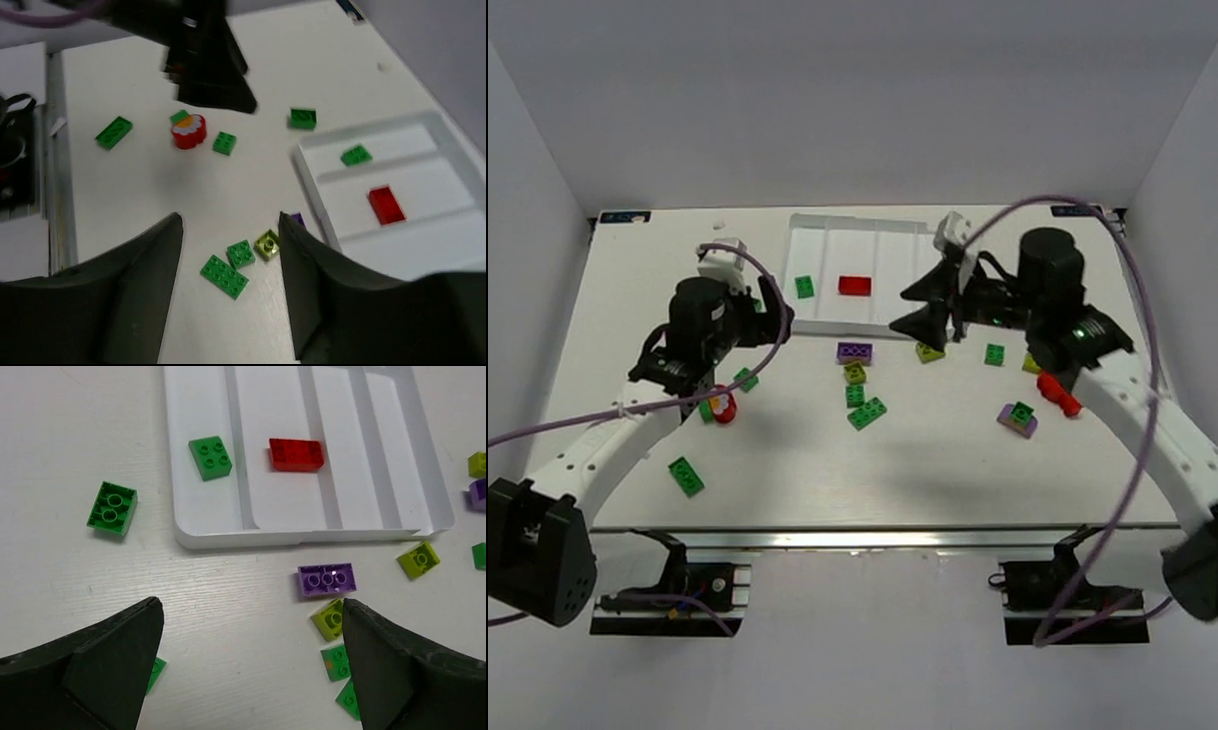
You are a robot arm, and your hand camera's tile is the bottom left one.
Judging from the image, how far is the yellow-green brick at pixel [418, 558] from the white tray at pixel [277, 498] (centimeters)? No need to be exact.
18 centimeters

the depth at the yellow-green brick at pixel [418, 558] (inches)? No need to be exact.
16 inches

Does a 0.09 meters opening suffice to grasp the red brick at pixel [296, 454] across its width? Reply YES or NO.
YES

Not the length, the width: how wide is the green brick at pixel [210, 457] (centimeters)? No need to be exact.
3 centimeters

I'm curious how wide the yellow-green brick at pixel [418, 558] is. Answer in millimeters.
43 millimeters

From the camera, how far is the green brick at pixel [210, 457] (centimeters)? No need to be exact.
35 centimeters

